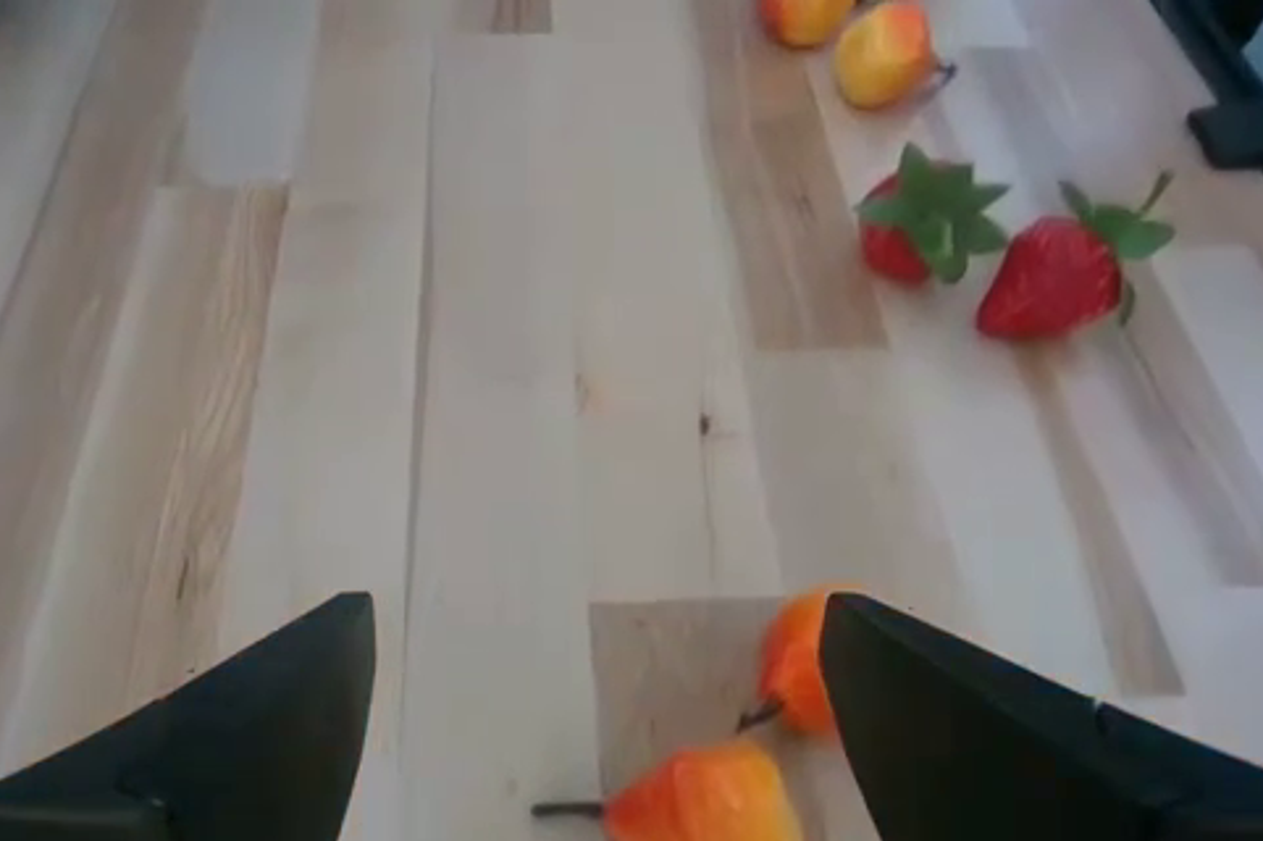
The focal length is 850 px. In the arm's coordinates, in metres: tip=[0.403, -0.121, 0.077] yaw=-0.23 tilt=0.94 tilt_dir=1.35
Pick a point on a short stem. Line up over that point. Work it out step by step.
Short stem: pixel (557, 810)
Going straight down, the gripper lands at: (590, 794)
Gap right in the picture ~ -0.006 m
Gap up in the picture ~ -0.004 m
Picture right, in the arm's axes = (cos(yaw), sin(yaw)) = (cos(-0.23), sin(-0.23)) = (0.974, -0.228)
Picture up, in the arm's axes = (-sin(yaw), cos(yaw)) = (0.228, 0.974)
Move = gap right * picture right + gap up * picture up = -0.006 * (0.974, -0.228) + (-0.004) * (0.228, 0.974) = (-0.007, -0.003) m
Target = tip + move = (0.403, -0.121) + (-0.007, -0.003) = (0.396, -0.124) m
Distance to move = sqrt((-0.007)**2 + (-0.003)**2) = 0.008 m
Already lined up (within 0.02 m)? 0.008 < 0.02, so yes
